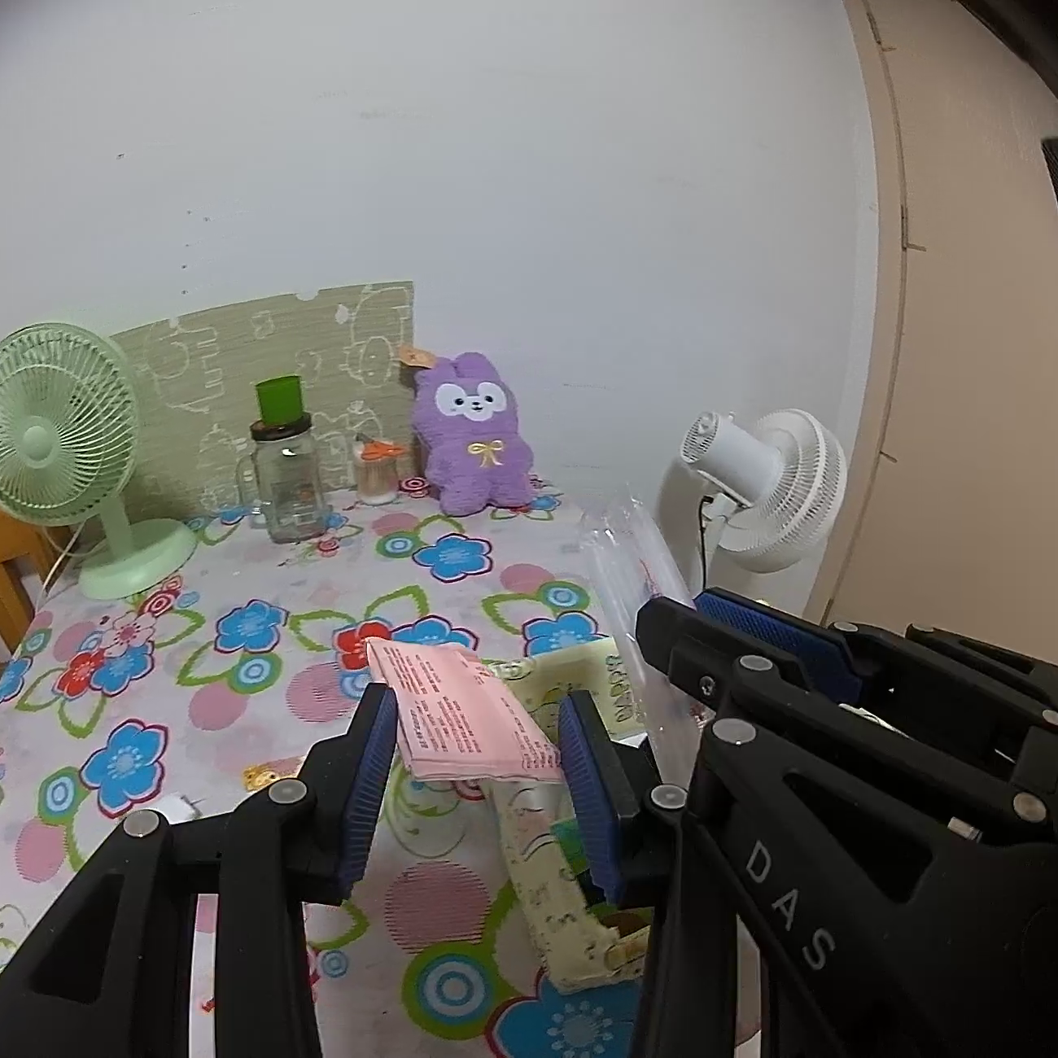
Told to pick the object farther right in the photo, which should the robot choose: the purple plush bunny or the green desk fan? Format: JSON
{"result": "the purple plush bunny"}
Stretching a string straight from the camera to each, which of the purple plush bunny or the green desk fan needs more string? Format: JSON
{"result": "the purple plush bunny"}
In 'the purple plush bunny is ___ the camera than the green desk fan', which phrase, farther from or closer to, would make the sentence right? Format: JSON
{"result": "farther from"}
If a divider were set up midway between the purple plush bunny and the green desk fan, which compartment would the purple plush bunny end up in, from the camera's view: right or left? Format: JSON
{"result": "right"}
